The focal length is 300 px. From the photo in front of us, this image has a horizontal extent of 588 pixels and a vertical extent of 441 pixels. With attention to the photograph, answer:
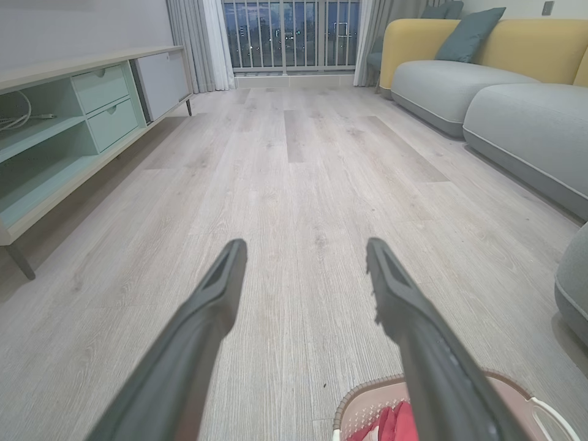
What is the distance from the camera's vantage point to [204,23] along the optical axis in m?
3.10

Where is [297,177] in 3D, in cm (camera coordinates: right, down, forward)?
(1.4, -21.0, 144.9)

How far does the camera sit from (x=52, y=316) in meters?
0.81

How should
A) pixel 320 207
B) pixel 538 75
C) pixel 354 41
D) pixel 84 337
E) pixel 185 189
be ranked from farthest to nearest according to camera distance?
pixel 354 41 → pixel 538 75 → pixel 185 189 → pixel 320 207 → pixel 84 337

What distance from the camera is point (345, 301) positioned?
78.8cm

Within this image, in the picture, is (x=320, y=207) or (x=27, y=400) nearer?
(x=27, y=400)

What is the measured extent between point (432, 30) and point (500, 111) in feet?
5.50

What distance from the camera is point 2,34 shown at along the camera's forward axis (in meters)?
1.12

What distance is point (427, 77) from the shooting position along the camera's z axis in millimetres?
2059

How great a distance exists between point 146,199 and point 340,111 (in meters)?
1.83

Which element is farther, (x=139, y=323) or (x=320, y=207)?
(x=320, y=207)

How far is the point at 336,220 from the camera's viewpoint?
1.12 metres

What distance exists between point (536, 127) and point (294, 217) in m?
1.07

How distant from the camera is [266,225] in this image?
111.2cm

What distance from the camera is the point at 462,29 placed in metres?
2.38

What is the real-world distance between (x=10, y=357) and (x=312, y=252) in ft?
2.57

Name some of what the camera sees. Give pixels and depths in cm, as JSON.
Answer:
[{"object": "teal pillow", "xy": [470, 33], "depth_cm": 227.6}]

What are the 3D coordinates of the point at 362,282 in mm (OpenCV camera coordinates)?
(193, 174, 842)
